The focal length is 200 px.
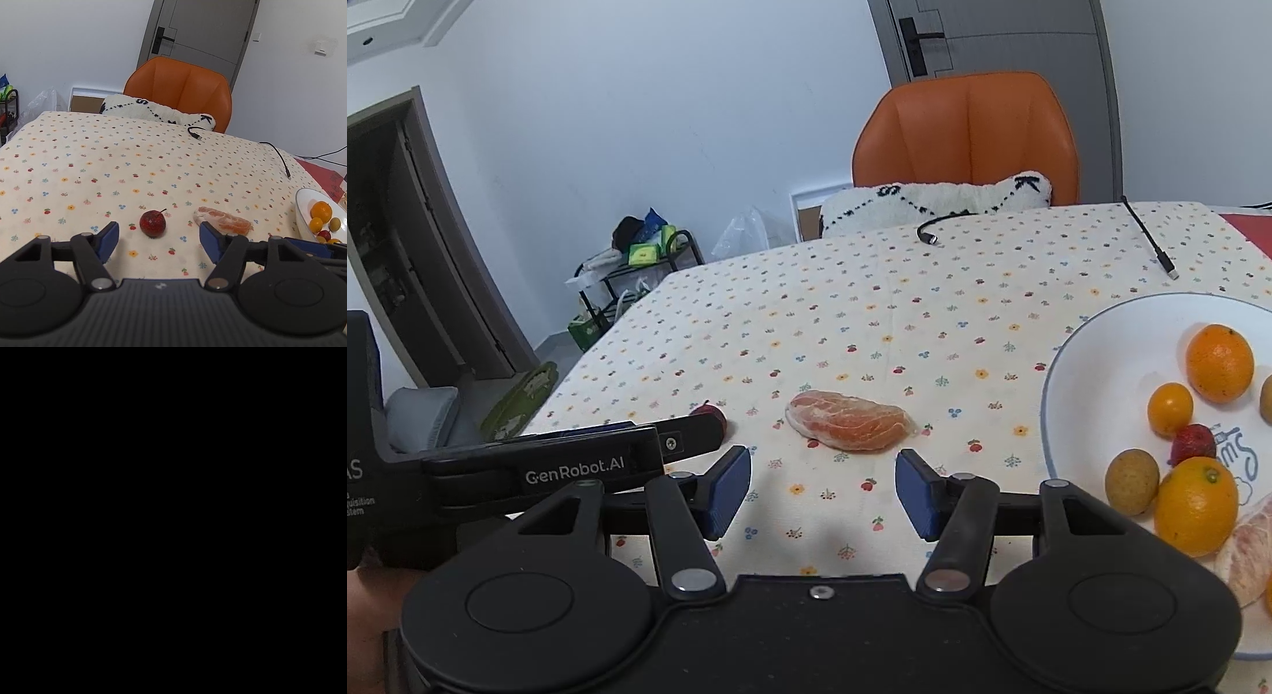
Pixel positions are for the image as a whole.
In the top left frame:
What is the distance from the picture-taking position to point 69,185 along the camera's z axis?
0.206 metres

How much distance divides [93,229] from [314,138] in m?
1.169

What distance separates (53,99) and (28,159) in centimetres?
125.5

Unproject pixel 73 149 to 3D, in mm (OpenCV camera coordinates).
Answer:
(-148, -36, 267)

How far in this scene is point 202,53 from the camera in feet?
4.698

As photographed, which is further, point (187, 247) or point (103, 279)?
point (187, 247)

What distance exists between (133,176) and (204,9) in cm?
166.5

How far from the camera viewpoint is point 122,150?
0.301 meters

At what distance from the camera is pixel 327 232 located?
22.8cm

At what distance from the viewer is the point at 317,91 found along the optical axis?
0.851 metres

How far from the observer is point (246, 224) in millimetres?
211

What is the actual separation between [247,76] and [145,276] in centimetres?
173.2

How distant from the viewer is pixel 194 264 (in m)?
0.171

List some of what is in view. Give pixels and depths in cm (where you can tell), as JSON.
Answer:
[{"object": "peeled pink citrus segment", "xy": [224, 221], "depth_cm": 20.2}, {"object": "bowl", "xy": [304, 214]}, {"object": "stem", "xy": [163, 210]}, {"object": "orange chair", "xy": [181, 88], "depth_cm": 85.0}]

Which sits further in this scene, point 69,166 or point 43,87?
point 43,87

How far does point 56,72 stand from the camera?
1219mm

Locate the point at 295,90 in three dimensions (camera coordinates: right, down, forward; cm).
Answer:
(78.6, -53.0, 101.6)

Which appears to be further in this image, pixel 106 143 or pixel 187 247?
pixel 106 143
